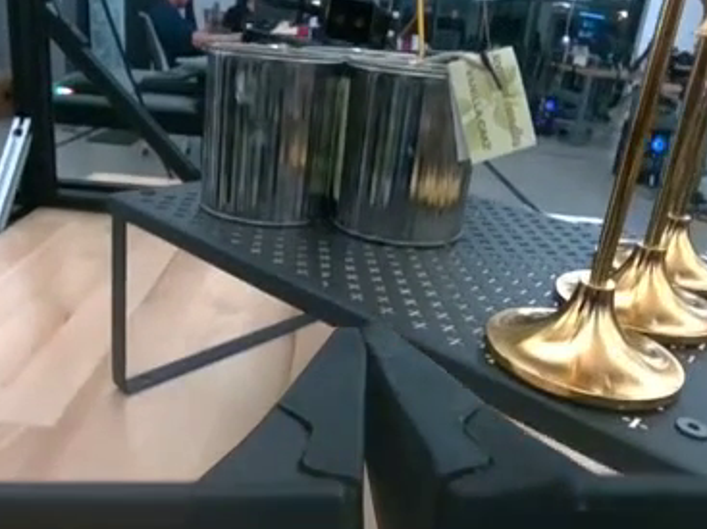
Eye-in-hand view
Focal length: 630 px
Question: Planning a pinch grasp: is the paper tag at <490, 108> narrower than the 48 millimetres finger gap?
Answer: yep

